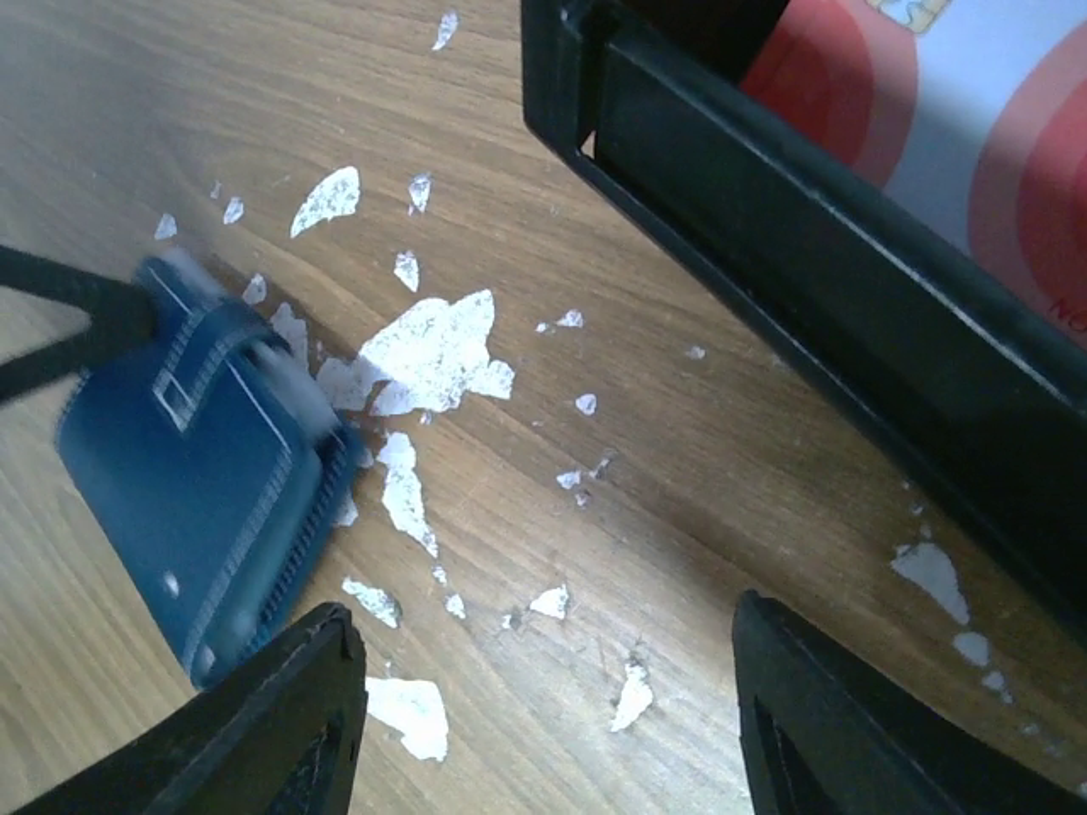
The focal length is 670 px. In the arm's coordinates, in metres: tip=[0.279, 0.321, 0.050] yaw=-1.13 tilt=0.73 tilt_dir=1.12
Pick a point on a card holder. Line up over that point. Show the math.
Card holder: pixel (209, 479)
Going straight down, the gripper lands at: (646, 594)
Offset right in the picture ≈ -0.104 m
Offset up in the picture ≈ 0.021 m
Picture right, in the arm's axes = (cos(yaw), sin(yaw)) = (cos(-1.13), sin(-1.13)) = (0.427, -0.904)
Picture up, in the arm's axes = (-sin(yaw), cos(yaw)) = (0.904, 0.427)
Move = offset right × picture right + offset up × picture up = -0.104 × (0.427, -0.904) + 0.021 × (0.904, 0.427) = (-0.025, 0.103) m
Goal = tip + move = (0.279, 0.321) + (-0.025, 0.103) = (0.254, 0.424) m
Distance to move = √((-0.025)² + 0.103²) = 0.106 m
Lined up to begin with (within 0.02 m)? 0.106 ≥ 0.02, so no
